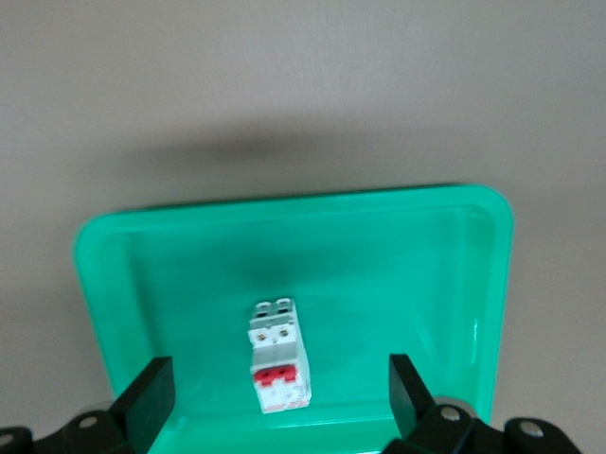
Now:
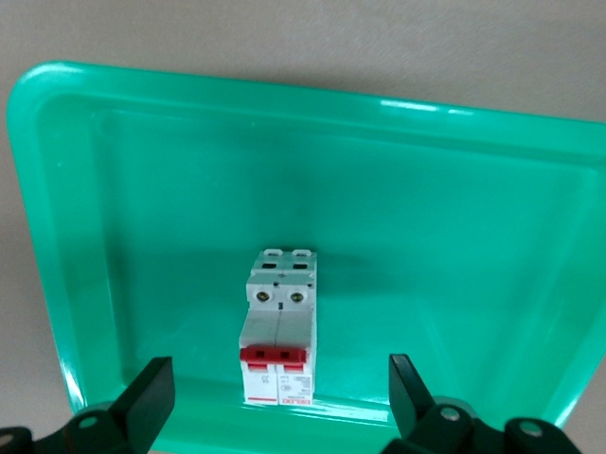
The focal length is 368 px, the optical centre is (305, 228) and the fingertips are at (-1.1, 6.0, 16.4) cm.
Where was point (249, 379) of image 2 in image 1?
[261, 395]
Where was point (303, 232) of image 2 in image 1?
[282, 286]
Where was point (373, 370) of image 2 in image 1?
[356, 375]
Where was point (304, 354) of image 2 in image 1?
[294, 368]
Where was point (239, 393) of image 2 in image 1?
[259, 415]
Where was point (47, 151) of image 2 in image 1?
[102, 269]
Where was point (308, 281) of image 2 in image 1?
[289, 320]
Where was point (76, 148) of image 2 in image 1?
[118, 262]
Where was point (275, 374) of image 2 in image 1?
[278, 387]
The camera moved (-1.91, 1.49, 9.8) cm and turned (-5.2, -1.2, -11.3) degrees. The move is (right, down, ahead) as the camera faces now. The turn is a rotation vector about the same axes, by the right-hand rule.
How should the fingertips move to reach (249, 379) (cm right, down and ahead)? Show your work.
Match in image 1: (261, 395)
Lens distortion: small
With the camera's turn undone = (261, 395) rotated by (5.2, 1.2, 11.3) degrees = (243, 345)
Disparity in y = 345 − 379 = -34 px
Pixels from centre = 345 − 228 = 117 px
Depth = (focal length × move down − pixels from centre × move ahead) / disparity = (368 × 1.49 − 117 × 9.8) / (-34) = (548.32 − 1146.6) / (-34) = -598.28 / (-34) = 17.6 cm
Right of the camera = (x − centre x) × depth / focal length = (249 − 305) × 17.6 / 368 = -2.7 cm
Down from the camera = (y − centre y) × depth / focal length = (379 − 228) × 17.6 / 368 = 7.2 cm
From the fingertips = (right, down, depth) − fingertips = (-2.7, 7.2, 17.6) − (-1.1, 6.0, 16.4) = (-1.6, 1.2, 1.2) cm
Would the fingertips close on that exact spot? maybe
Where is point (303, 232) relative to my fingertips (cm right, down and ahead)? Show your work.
Match in image 1: (282, 286)
Lens distortion: small
With the camera's turn undone = (282, 286) rotated by (5.2, 1.2, 11.3) degrees = (282, 248)
Disparity in x = 282 − 303 = -21 px
Pixels from centre = 282 − 305 = -23 px
Depth = (focal length × move right − pixels from centre × move ahead) / disparity = (368 × (-1.91) − (-23) × 9.8) / (-21) = (-702.88 − (-225.4)) / (-21) = -477.48 / (-21) = 22.7 cm
Right of the camera = (x − centre x) × depth / focal length = (303 − 305) × 22.7 / 368 = -0.1 cm
Down from the camera = (y − centre y) × depth / focal length = (232 − 228) × 22.7 / 368 = 0.2 cm
From the fingertips = (right, down, depth) − fingertips = (-0.1, 0.2, 22.7) − (-1.1, 6.0, 16.4) = (1.0, -5.8, 6.3) cm
Would the fingertips close on that exact spot? no
